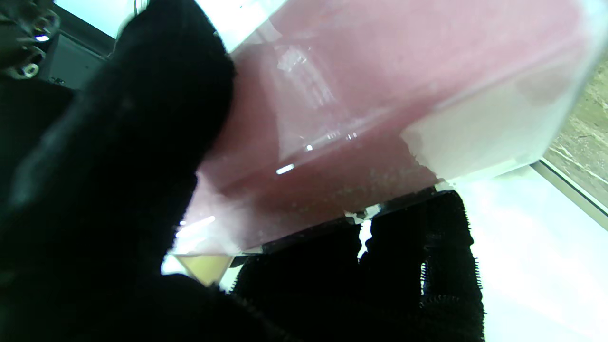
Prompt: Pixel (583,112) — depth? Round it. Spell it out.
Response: Twenty-five centimetres

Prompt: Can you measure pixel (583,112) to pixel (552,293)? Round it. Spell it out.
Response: Thirty-two centimetres

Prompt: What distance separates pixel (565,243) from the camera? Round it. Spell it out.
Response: Forty-two centimetres

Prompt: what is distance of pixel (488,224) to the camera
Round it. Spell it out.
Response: Fifty centimetres

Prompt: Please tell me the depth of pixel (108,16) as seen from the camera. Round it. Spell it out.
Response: One hundred fifty-eight centimetres

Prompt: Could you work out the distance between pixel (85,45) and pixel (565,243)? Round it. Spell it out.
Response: Two hundred fifty-two centimetres

